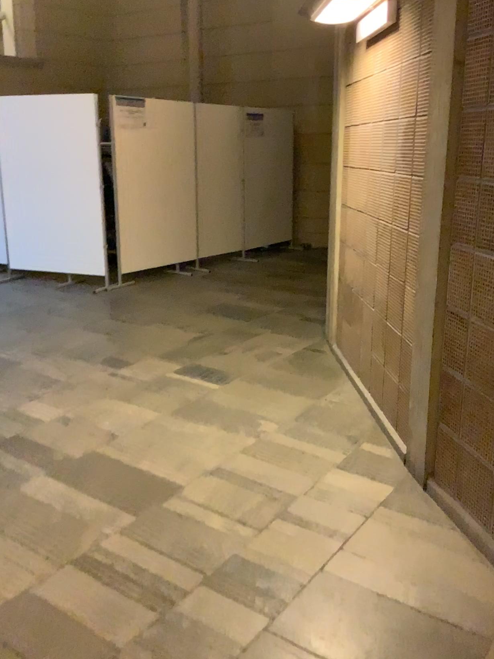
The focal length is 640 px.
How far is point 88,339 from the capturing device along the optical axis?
494cm

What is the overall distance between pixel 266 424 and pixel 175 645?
158 cm

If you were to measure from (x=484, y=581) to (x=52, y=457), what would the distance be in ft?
6.44

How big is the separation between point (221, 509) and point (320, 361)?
1944mm

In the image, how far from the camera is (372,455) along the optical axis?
3117 mm

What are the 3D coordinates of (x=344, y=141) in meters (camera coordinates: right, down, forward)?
(0.61, -1.17, 3.90)

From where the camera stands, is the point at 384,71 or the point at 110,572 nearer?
the point at 110,572

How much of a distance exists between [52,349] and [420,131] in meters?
3.14

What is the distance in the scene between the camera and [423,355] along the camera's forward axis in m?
2.73

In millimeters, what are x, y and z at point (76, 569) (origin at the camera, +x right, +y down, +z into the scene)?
(-600, 844, 2317)

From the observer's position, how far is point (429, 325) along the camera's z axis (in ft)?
8.73

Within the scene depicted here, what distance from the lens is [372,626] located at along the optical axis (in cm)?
203

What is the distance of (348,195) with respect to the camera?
3896 mm

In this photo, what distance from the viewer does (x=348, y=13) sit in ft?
10.2

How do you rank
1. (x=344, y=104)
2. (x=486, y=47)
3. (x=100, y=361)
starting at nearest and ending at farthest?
(x=486, y=47) → (x=344, y=104) → (x=100, y=361)

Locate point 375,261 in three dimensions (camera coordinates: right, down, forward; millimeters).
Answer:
(686, -363, 3397)

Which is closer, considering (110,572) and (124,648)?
(124,648)

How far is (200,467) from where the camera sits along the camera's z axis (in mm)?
3020

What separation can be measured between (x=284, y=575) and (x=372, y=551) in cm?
35

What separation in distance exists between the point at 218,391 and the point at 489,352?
1.98 metres

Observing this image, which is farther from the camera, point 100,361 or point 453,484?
point 100,361

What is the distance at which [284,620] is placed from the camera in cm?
207

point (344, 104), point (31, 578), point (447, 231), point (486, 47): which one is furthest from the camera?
point (344, 104)
